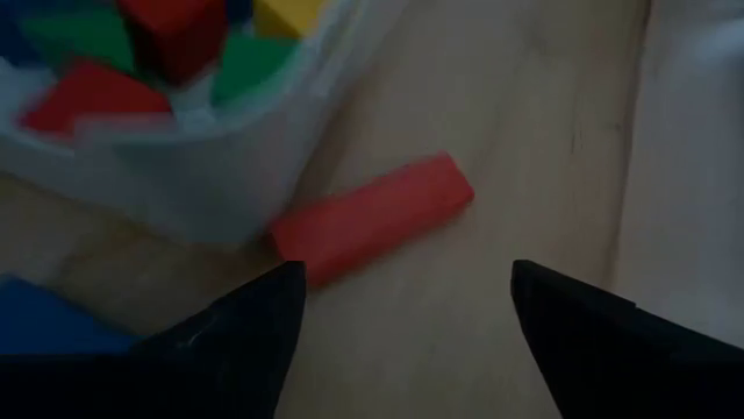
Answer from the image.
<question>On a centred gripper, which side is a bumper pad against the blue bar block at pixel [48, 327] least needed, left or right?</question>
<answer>right</answer>
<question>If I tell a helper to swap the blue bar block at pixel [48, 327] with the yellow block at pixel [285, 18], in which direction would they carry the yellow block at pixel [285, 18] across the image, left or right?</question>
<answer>left</answer>
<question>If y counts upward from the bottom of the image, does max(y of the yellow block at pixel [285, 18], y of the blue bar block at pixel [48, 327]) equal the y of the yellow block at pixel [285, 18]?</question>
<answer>yes</answer>
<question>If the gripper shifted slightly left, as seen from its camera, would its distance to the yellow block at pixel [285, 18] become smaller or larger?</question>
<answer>smaller</answer>
